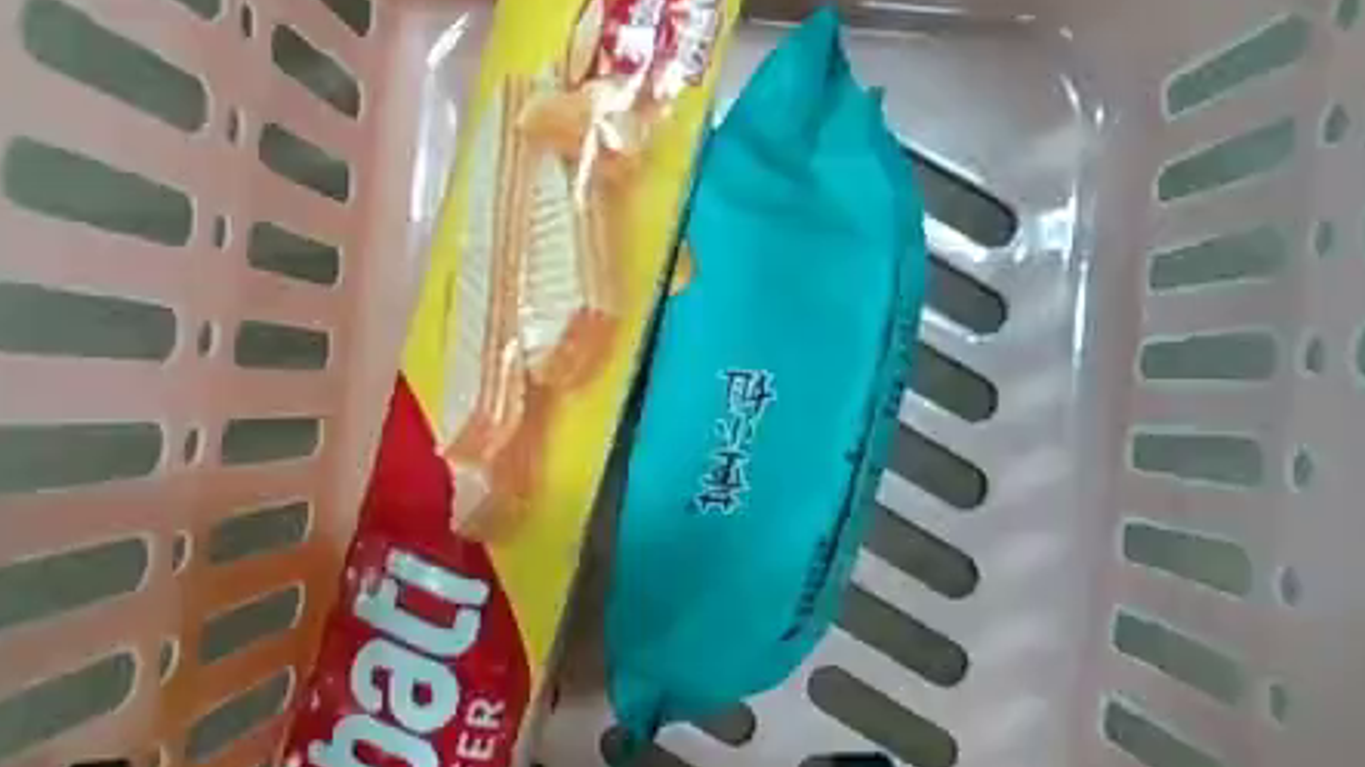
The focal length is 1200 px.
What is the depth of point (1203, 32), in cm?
20.8
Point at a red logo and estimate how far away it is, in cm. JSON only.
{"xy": [395, 762], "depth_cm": 15.8}
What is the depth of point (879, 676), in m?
0.244
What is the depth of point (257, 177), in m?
0.197
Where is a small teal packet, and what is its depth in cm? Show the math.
Location: (768, 420)
Edge pixels: (691, 720), (853, 74)
Span in pixels = √((853 − 691)² + (720 − 74)²) = 666 px
Actual span ≈ 11.4 cm
Depth = focal length × actual span / span in pixels = 1200 × 11.4 / 666 = 20.5 cm
